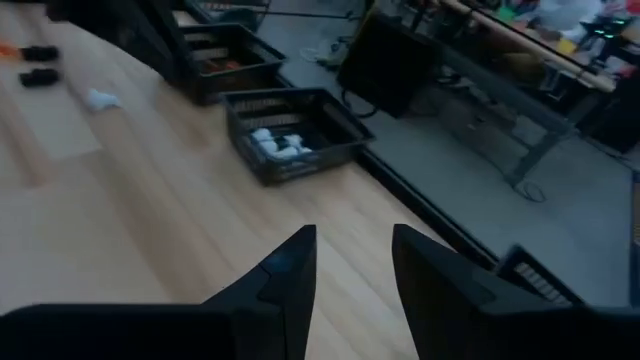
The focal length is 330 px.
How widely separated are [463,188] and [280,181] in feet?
6.617

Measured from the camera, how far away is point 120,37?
0.704 ft

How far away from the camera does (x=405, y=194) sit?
40.2 centimetres

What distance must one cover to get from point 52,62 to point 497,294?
0.483 m

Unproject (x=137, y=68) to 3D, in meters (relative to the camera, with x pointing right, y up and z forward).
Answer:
(-0.240, 0.145, 0.414)

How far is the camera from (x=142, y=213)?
272 millimetres

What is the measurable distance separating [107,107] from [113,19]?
170mm

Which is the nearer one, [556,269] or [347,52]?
[556,269]

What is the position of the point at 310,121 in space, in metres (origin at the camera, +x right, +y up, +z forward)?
(-0.018, 0.083, 0.454)

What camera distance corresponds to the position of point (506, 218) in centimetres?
204.7

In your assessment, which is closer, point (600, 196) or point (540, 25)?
point (540, 25)

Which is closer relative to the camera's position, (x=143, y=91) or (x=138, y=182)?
(x=138, y=182)

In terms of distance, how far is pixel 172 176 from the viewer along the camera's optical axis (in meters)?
0.311

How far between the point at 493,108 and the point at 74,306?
304.9 centimetres

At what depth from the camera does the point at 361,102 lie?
8.113ft

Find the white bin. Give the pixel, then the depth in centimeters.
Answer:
[291,135], 41.9 centimeters

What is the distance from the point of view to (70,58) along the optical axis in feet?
1.253

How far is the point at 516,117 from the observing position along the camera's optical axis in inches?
104.07
